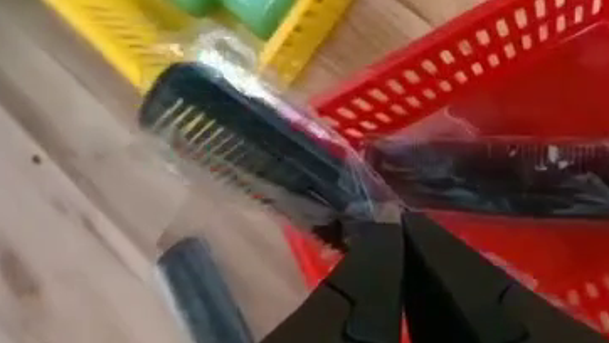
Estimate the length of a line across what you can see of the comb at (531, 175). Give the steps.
Actual span ~ 2.7 cm
Endpoints: (530, 215), (532, 141)
Span in pixels = sqrt((532 - 530)**2 + (215 - 141)**2) = 74 px
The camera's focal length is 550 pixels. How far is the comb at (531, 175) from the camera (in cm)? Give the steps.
Distance = focal length * actual span / span in pixels = 550 * 2.7 / 74 = 20.1 cm
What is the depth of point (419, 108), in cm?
22.0
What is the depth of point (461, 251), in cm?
8.5
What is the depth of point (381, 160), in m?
0.216
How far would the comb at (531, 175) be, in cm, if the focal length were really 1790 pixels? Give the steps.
Distance = focal length * actual span / span in pixels = 1790 * 2.7 / 74 = 65.3 cm
